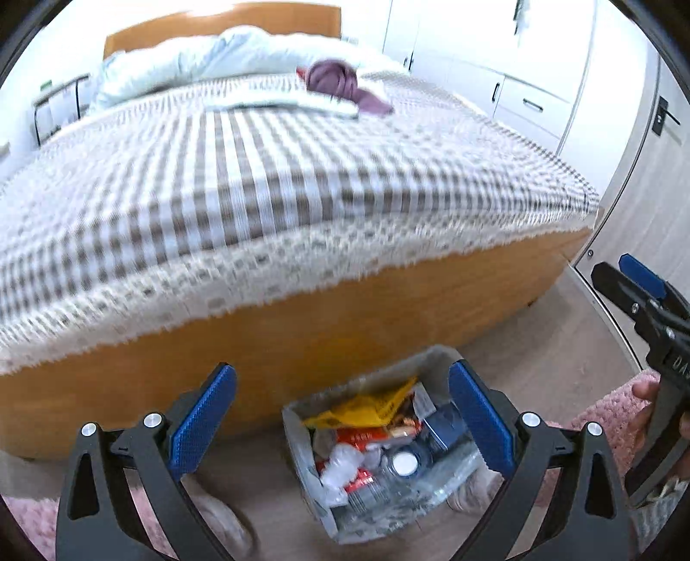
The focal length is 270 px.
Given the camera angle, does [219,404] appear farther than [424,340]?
No

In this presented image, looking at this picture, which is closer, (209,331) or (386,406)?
(209,331)

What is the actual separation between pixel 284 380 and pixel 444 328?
220mm

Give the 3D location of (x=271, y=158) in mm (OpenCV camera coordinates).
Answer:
(-39, -74, 132)

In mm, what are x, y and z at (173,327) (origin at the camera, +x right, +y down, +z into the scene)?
(-92, 20, 124)

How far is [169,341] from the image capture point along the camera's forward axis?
130 millimetres

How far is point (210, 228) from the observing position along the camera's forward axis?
114mm

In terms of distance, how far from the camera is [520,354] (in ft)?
2.013

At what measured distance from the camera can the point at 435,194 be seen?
0.158m

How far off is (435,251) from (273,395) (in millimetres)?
217

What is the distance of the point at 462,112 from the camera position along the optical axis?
50.1cm

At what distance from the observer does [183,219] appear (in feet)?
0.357

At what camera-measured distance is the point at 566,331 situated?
2.267ft

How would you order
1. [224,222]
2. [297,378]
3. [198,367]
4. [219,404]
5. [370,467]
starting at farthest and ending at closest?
1. [370,467]
2. [297,378]
3. [198,367]
4. [224,222]
5. [219,404]

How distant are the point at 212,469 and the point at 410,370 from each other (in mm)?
405

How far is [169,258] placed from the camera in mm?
109

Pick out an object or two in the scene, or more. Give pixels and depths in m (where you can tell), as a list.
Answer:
- pink rug (604,414)
- door (647,151)
- yellow wrapper (367,408): 0.308 m
- clear plastic trash bin (294,431)

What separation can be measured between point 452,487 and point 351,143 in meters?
0.396
